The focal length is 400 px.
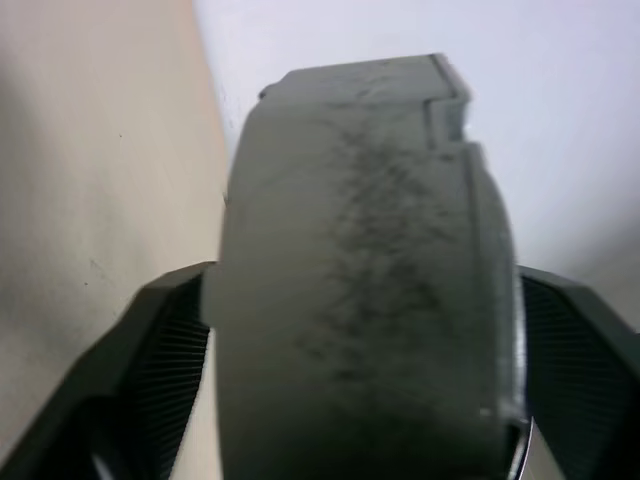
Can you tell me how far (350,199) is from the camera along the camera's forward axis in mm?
62

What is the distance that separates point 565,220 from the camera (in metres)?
0.855

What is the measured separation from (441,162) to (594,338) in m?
0.038

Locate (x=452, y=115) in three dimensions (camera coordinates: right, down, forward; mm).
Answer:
(23, -22, 68)

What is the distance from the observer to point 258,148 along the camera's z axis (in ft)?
0.228

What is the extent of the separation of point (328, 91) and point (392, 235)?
3.6 centimetres

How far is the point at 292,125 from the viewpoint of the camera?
0.230 ft

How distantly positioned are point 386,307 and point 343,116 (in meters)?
0.035

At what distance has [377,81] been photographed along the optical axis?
0.082m

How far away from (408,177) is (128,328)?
5.2 cm

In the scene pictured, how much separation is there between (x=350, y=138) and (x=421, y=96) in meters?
0.017

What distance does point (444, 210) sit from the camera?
6.1 centimetres

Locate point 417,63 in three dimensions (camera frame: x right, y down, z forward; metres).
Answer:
(0.023, -0.041, 0.091)

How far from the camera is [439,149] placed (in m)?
0.065

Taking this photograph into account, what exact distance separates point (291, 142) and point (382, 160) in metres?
0.016

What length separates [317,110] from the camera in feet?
0.235

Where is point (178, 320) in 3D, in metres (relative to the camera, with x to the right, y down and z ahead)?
(-0.026, 0.014, 0.072)

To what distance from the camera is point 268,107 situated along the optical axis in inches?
2.97
